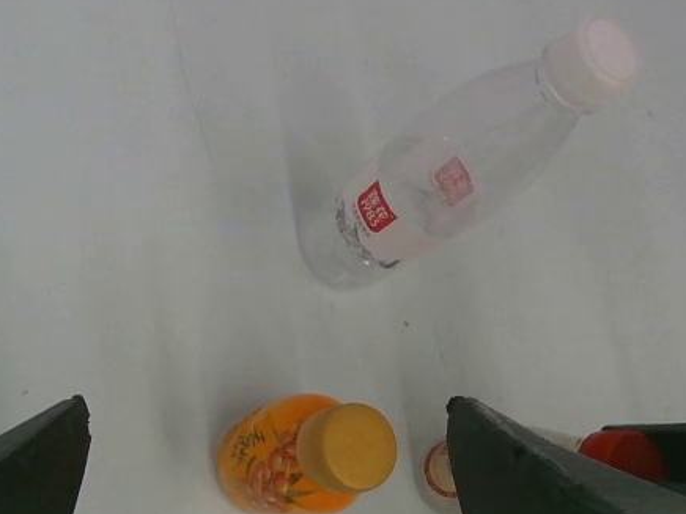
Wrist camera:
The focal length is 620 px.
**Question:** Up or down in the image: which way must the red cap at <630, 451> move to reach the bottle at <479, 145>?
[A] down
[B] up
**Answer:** B

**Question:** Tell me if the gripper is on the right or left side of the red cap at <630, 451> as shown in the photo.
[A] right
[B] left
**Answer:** B

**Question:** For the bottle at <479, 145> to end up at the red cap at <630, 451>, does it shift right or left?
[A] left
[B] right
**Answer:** B

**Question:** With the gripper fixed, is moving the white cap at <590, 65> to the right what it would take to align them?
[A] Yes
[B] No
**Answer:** B

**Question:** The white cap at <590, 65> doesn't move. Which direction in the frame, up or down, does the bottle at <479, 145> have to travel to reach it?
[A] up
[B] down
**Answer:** A

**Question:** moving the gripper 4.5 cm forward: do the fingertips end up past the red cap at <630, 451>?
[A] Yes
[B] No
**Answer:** B

